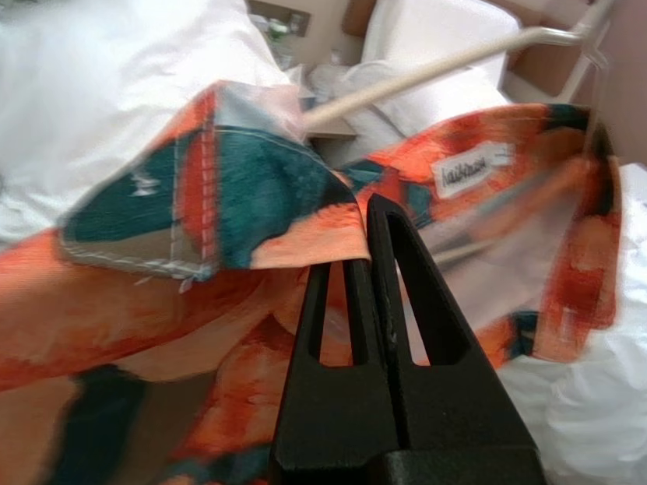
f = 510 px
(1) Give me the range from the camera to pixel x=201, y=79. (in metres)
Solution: Roughly 0.941 m
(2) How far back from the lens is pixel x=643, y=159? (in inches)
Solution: Roughly 94.2 in
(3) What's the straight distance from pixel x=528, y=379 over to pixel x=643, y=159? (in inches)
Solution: Roughly 69.7 in
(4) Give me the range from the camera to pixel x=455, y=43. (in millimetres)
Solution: Roughly 2110 mm
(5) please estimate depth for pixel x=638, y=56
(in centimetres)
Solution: Roughly 236.6 cm
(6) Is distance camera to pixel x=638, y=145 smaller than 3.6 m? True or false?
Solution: True
